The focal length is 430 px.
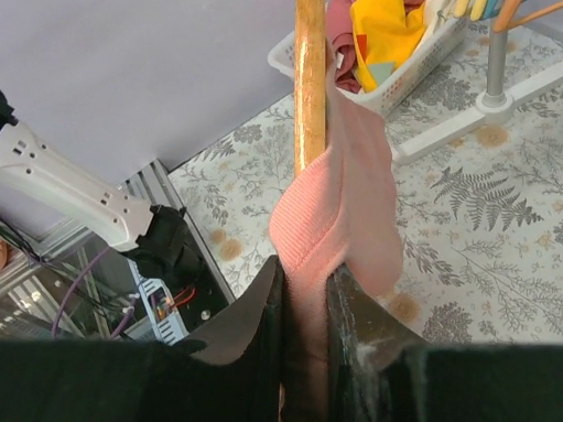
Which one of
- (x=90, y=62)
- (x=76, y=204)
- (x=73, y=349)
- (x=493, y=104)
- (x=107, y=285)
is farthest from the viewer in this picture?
(x=107, y=285)

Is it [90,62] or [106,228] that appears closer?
[106,228]

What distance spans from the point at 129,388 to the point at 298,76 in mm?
129

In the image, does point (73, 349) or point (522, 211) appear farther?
point (522, 211)

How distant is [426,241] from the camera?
595 millimetres

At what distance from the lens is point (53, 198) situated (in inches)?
19.81

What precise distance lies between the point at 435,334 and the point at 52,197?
480 mm

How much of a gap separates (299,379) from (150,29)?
751 mm

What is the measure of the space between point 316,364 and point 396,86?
639 millimetres

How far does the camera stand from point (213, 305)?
647mm

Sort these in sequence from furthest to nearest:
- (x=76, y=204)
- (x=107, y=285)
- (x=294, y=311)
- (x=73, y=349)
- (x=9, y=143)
(x=107, y=285)
(x=76, y=204)
(x=9, y=143)
(x=294, y=311)
(x=73, y=349)

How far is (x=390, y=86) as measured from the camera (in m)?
0.66

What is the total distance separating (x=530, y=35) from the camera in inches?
29.52

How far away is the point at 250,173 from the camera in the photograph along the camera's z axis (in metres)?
0.79

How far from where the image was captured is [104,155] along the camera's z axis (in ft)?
2.78

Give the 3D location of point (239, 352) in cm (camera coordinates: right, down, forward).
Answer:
(-0.7, 2.3, 7.2)

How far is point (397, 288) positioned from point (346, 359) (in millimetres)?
534

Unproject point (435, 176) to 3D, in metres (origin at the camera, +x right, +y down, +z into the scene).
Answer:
(0.238, -0.053, 0.650)

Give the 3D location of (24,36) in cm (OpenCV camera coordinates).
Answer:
(-38.6, -26.2, 66.8)

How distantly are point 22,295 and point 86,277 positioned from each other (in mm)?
125

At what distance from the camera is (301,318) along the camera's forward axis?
124 millimetres

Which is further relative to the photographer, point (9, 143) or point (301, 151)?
point (9, 143)

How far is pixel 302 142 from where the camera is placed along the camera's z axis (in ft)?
0.47
